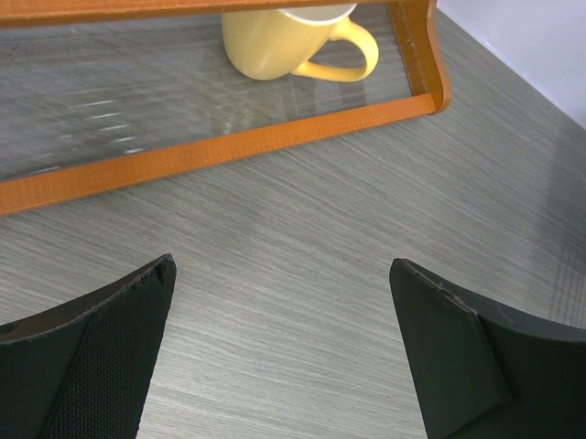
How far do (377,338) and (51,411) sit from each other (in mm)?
313

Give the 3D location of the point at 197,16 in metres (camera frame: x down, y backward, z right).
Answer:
(-0.170, -0.296, -0.080)

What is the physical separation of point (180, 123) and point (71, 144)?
79 mm

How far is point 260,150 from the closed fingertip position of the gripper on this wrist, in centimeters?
16.2

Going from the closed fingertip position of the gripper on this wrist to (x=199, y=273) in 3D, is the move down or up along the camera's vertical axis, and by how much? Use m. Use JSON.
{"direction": "down", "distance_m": 0.023}

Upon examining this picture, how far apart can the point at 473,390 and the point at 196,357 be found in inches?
9.40

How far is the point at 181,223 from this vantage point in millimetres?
285

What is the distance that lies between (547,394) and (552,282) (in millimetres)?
481

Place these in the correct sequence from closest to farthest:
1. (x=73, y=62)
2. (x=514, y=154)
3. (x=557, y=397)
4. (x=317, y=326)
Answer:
1. (x=557, y=397)
2. (x=73, y=62)
3. (x=317, y=326)
4. (x=514, y=154)

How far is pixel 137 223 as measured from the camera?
27.2 centimetres

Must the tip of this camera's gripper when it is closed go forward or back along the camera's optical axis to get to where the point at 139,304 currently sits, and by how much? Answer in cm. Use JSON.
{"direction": "back", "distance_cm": 3.6}

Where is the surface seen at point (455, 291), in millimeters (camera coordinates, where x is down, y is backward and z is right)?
(21, -106, 48)

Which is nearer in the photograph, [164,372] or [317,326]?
[164,372]

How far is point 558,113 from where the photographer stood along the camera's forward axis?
48.0cm

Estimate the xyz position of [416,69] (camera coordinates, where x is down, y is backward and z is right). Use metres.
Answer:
(-0.158, -0.369, 0.126)

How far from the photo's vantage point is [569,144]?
48.5 cm

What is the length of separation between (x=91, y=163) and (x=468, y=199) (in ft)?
1.228

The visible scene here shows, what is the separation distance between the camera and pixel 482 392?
0.082m

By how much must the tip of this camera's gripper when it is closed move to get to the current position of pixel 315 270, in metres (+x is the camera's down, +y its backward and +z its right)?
(0.026, -0.177, 0.023)

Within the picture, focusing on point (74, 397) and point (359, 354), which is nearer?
point (74, 397)

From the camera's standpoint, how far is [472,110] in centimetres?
41.7

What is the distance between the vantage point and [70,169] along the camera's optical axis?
240mm

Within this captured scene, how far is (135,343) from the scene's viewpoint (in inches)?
4.31

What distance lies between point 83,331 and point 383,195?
31.5cm

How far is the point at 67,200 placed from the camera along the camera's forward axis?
25.4 cm

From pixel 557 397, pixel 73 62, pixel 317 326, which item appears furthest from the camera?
pixel 317 326

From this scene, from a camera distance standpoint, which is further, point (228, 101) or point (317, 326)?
point (317, 326)
